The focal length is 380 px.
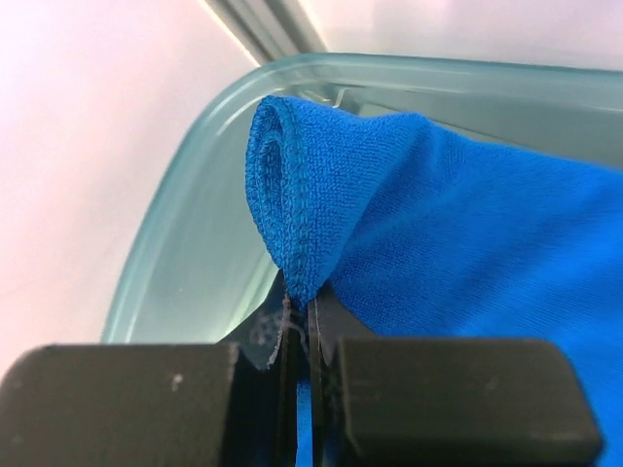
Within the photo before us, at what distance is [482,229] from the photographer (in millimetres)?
146

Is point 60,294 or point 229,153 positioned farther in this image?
point 229,153

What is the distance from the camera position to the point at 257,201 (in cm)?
12.9

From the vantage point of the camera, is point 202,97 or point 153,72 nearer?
point 153,72

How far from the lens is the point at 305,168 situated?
0.373 feet

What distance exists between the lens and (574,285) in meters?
0.15

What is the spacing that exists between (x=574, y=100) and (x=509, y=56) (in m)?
0.03

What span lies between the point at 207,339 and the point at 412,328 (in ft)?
0.48

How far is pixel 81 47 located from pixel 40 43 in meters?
0.01

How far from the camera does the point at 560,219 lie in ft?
0.48

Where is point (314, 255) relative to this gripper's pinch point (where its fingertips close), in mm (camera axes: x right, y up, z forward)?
(4, 12, -36)

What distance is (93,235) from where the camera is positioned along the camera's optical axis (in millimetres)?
199

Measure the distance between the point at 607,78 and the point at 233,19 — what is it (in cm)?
18.0

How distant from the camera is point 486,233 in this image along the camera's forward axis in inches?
5.78

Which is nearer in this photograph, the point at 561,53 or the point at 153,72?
the point at 561,53

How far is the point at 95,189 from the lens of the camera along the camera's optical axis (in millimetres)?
191

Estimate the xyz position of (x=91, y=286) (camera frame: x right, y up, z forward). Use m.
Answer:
(-0.122, -0.028, 0.210)

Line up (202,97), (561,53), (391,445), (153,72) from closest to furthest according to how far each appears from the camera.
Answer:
(391,445) < (561,53) < (153,72) < (202,97)

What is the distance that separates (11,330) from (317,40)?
0.23m

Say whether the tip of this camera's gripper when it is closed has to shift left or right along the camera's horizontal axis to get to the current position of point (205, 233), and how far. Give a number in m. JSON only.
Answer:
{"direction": "left", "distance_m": 0.063}

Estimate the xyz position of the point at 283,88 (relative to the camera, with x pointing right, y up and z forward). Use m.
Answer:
(-0.018, 0.092, 0.239)

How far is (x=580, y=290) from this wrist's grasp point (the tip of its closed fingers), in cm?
11.0

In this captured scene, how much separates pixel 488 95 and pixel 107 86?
0.594ft

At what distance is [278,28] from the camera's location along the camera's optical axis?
220mm

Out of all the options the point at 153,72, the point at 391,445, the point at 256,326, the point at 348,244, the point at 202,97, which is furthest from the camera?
the point at 202,97

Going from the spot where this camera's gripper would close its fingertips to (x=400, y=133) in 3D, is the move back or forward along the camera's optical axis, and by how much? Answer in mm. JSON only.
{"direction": "back", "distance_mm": 20}

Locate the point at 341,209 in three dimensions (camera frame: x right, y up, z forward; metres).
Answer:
(0.009, 0.008, 0.119)
